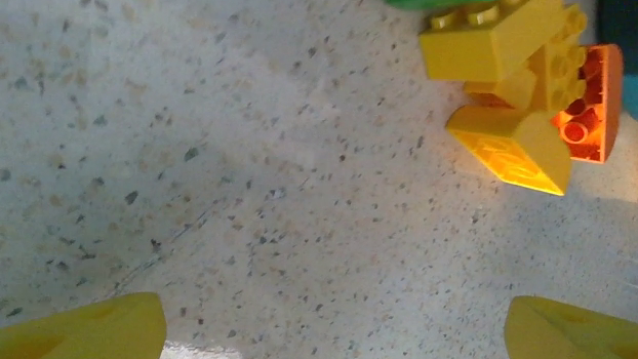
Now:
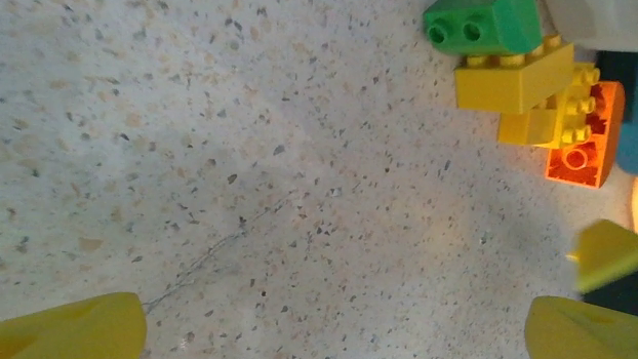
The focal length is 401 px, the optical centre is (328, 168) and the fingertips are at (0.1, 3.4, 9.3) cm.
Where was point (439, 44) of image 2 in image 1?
out of view
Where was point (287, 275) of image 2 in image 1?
[229, 296]
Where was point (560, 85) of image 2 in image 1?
[548, 36]
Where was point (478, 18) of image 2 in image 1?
out of view
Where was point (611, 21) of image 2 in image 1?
out of view
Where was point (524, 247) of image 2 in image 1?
[525, 218]
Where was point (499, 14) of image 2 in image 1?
out of view
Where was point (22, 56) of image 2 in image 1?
out of view
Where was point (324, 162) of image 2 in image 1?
[256, 160]
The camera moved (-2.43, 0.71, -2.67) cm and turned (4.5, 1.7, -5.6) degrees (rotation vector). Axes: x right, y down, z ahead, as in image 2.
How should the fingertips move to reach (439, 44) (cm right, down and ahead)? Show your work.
Match in image 1: out of view, so can't triangulate
Estimated depth ≈ 16.3 cm
Right of the camera = (x - centre x) * depth / focal length = (439 - 328) * 16.3 / 401 = 4.5 cm
Down from the camera = (y - centre y) * depth / focal length = (44 - 168) * 16.3 / 401 = -5.0 cm
Offset = (right, down, depth) - fingertips = (4.5, -5.0, 16.3) - (0.1, 3.4, 9.3) = (4.4, -8.4, 7.0) cm
Between the fingers? no
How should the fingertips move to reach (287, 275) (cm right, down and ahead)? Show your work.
Match in image 1: (229, 296)
Lens distortion: small
Corrected for the turn = (229, 296) rotated by (-4.5, -1.7, 5.6) degrees = (199, 321)
Shift in x = 199 - 287 = -88 px
Pixels from centre = 199 - 328 = -129 px
Depth = (focal length * move right - pixels from centre * move ahead) / shift = (401 * (-2.43) - (-129) * (-2.67)) / (-88) = (-974.43 - 344.43) / (-88) = -1318.86 / (-88) = 15.0 cm
Right of the camera = (x - centre x) * depth / focal length = (287 - 328) * 15.0 / 401 = -1.5 cm
Down from the camera = (y - centre y) * depth / focal length = (275 - 168) * 15.0 / 401 = 4.0 cm
Offset = (right, down, depth) - fingertips = (-1.5, 4.0, 15.0) - (0.1, 3.4, 9.3) = (-1.6, 0.6, 5.7) cm
Between the fingers? no
